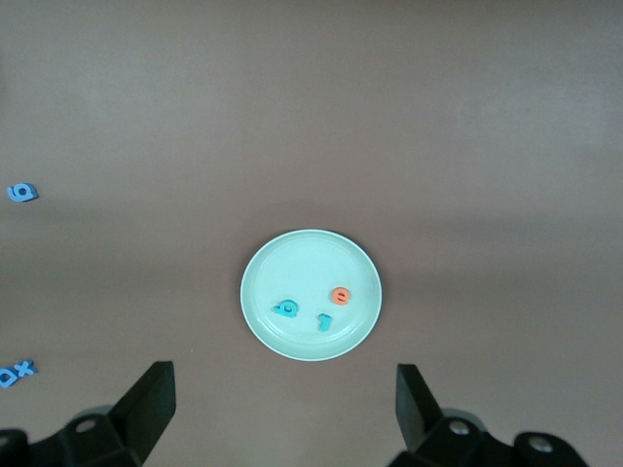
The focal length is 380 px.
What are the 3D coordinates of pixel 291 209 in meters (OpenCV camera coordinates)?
(-0.031, -0.035, 0.523)

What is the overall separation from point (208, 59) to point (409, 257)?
37.7 cm

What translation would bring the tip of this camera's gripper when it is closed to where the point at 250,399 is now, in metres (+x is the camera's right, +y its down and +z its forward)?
(-0.089, 0.201, 0.431)

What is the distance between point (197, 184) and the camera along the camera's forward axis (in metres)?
0.518

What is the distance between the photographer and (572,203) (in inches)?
20.22

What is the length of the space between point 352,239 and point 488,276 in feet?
0.666

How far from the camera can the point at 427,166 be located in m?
0.506

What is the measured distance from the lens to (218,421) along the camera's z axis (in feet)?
1.986

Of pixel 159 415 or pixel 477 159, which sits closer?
pixel 159 415

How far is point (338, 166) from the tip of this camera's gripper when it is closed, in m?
0.379

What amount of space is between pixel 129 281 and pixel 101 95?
260 mm

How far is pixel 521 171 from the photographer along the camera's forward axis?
0.505 metres

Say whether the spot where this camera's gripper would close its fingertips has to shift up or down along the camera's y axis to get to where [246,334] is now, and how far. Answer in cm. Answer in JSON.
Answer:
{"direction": "down", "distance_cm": 9.0}

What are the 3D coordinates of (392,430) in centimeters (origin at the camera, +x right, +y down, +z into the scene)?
(12.7, 31.4, 60.1)

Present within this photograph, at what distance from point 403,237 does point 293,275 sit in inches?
6.49

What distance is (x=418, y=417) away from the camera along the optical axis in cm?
11.7

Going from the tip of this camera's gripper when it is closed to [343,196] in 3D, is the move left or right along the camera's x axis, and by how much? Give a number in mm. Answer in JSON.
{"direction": "right", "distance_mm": 51}

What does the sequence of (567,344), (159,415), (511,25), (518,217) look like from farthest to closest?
(567,344) > (518,217) > (511,25) > (159,415)

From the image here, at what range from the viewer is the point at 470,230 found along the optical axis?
0.525 meters

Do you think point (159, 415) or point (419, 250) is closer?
point (159, 415)

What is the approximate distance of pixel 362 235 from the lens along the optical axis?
53.0 cm

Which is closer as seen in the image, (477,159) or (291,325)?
(477,159)

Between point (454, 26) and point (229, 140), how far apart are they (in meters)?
0.320

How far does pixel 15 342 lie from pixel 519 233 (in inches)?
30.42

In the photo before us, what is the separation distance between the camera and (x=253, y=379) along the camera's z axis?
0.586 metres

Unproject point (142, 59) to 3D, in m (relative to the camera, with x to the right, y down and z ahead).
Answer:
(-0.221, -0.226, 0.482)

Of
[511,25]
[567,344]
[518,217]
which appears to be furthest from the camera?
[567,344]
